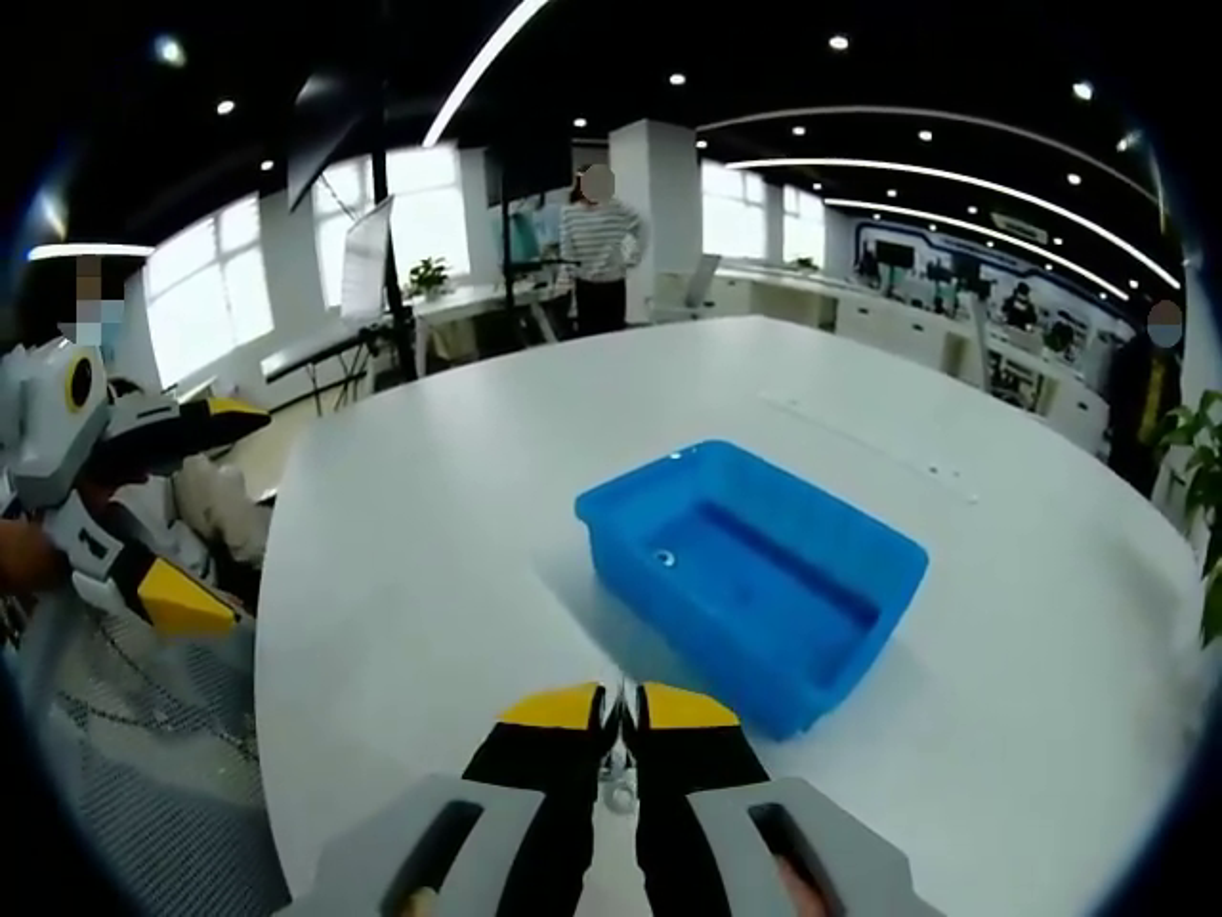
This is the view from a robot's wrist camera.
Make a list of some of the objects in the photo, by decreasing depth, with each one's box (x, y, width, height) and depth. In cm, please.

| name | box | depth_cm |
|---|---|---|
| computer monitor | [874, 241, 41, 28] | 352.5 |
| green potted plant | [409, 258, 40, 40] | 252.6 |
| white desk | [411, 281, 147, 97] | 189.0 |
| computer monitor | [485, 115, 88, 91] | 123.8 |
| computer monitor | [340, 197, 55, 124] | 57.6 |
| blue plastic bin | [575, 441, 353, 298] | 22.3 |

